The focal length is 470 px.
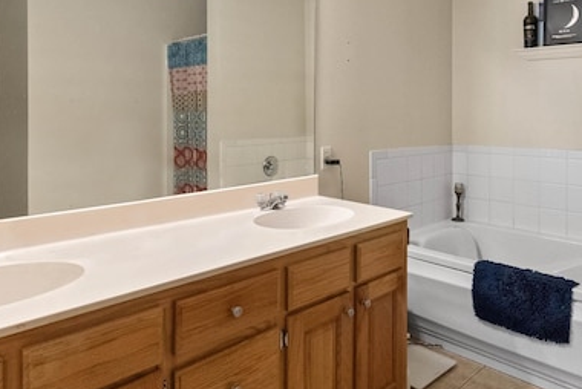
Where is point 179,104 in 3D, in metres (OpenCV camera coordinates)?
(-0.42, -0.35, 1.84)

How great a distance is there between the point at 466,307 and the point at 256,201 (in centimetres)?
119

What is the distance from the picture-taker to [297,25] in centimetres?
224

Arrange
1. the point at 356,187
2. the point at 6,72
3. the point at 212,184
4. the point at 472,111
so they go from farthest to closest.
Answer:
the point at 472,111
the point at 356,187
the point at 212,184
the point at 6,72

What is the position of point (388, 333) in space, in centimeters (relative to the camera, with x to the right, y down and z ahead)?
(38, 53, 184)

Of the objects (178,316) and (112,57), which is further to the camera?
(112,57)

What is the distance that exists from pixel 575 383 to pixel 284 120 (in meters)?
1.76

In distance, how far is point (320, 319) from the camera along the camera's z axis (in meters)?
1.58

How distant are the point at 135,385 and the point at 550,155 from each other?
267 centimetres

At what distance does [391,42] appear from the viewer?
271 centimetres

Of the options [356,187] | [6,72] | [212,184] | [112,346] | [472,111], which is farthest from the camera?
[472,111]

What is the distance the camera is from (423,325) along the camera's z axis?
2632 millimetres

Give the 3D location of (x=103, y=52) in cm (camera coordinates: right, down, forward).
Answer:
(-64, -49, 164)

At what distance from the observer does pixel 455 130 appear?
3253 millimetres

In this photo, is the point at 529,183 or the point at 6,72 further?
the point at 529,183

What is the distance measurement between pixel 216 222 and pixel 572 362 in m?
1.62

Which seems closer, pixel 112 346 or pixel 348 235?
pixel 112 346

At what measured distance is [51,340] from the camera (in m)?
1.02

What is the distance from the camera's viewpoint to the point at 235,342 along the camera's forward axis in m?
1.34

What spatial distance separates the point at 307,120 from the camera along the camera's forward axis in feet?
7.63

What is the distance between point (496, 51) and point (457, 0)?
0.47 m

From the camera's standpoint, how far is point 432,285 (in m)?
2.47

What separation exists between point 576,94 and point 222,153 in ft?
7.00
